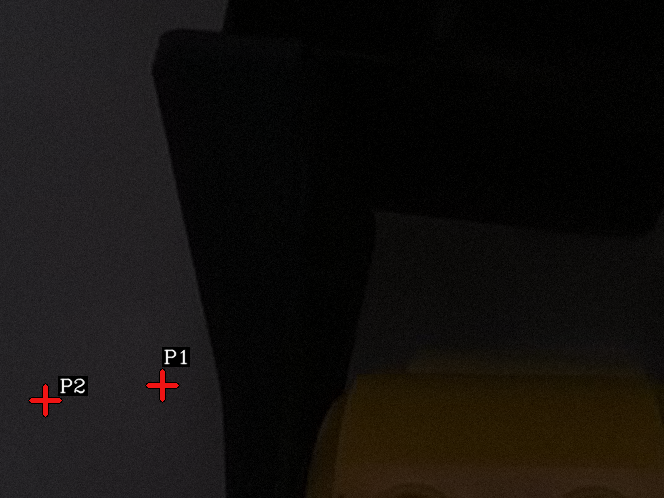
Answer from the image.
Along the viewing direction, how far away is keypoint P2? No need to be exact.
7 inches
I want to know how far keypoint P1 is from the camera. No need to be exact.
7 inches
